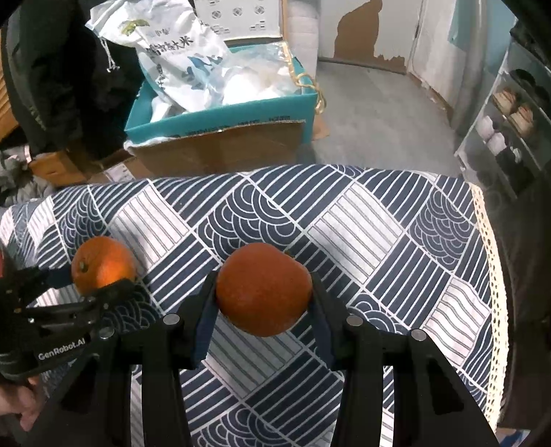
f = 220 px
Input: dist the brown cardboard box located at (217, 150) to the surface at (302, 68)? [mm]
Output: Just about 216 millimetres.
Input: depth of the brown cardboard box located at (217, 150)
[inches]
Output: 15.7 inches.
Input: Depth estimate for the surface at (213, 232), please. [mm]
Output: It's 200 millimetres away.
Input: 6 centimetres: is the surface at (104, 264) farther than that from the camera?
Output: Yes
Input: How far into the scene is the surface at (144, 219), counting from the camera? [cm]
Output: I'd estimate 19.8 centimetres.
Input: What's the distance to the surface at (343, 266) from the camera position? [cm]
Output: It's roughly 19.1 centimetres from the lens.
